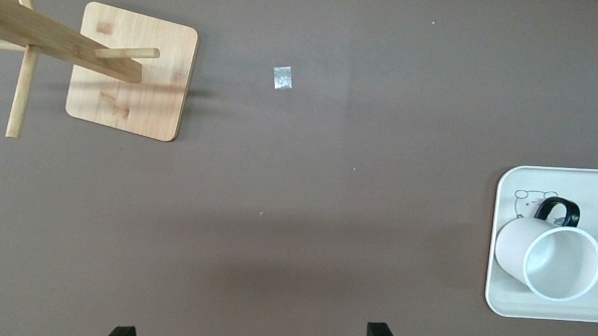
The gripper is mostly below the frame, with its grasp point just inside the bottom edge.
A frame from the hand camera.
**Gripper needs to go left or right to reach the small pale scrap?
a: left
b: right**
b

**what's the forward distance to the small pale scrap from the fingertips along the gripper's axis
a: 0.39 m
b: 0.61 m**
a

